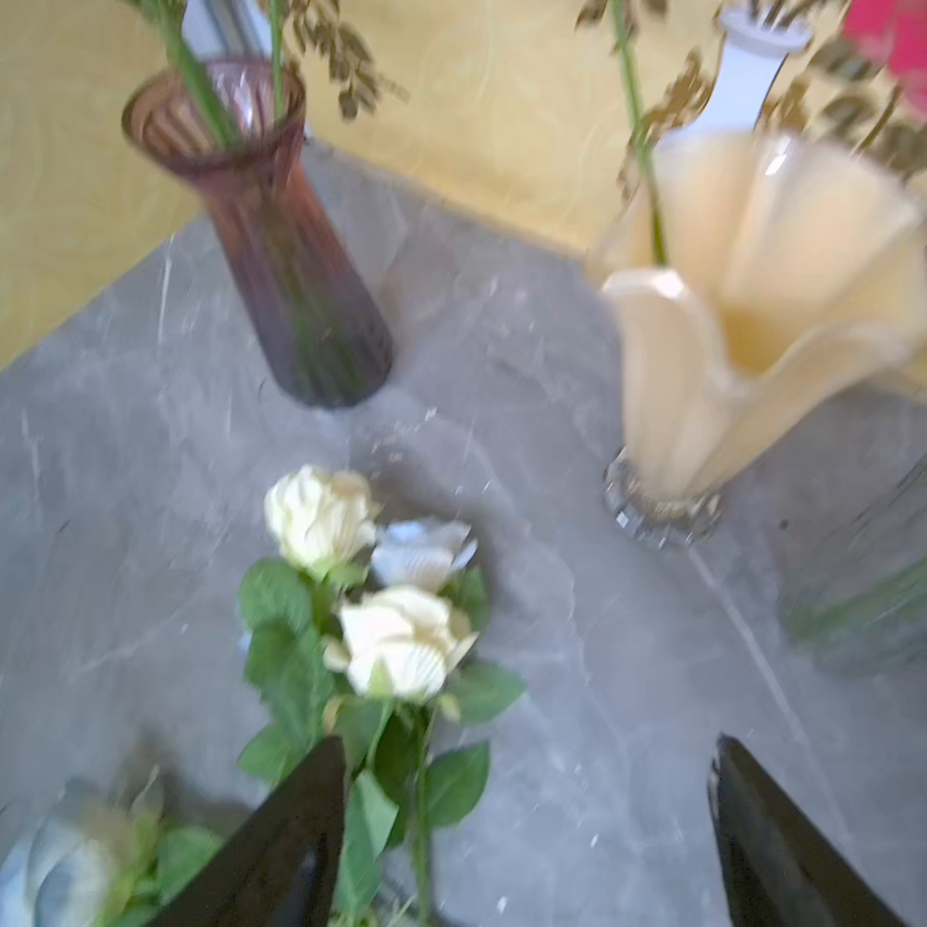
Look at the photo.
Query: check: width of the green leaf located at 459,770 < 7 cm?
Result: Yes.
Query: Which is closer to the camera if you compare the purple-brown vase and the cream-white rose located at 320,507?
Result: The cream-white rose.
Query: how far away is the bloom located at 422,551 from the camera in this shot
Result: 32.8 cm.
